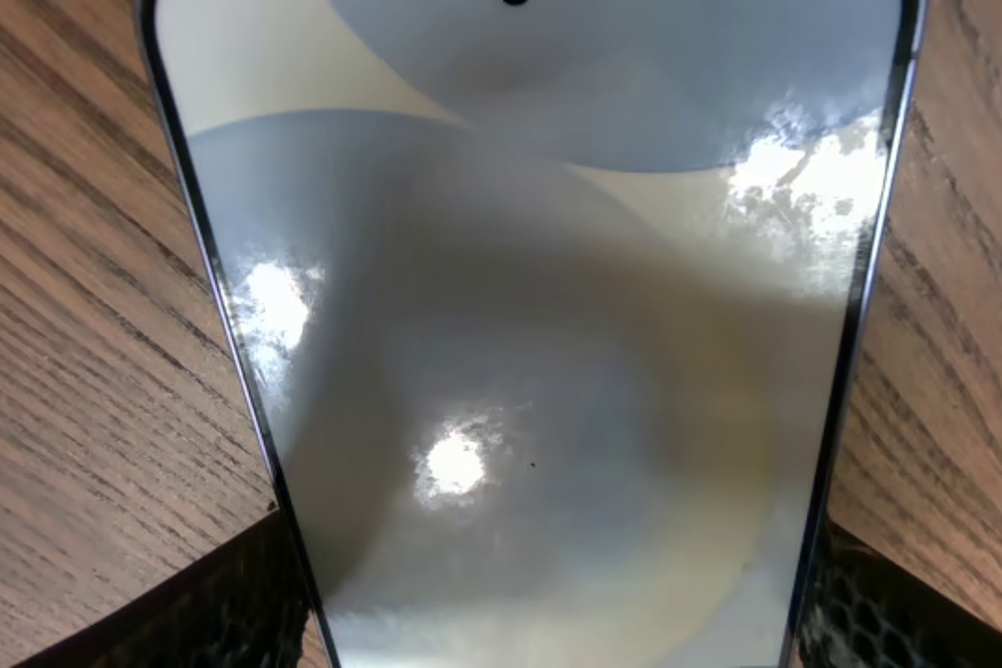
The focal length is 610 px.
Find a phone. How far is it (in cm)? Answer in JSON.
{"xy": [539, 195], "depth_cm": 6.7}
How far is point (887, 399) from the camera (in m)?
0.084
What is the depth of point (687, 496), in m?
0.081
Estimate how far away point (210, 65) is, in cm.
6.4
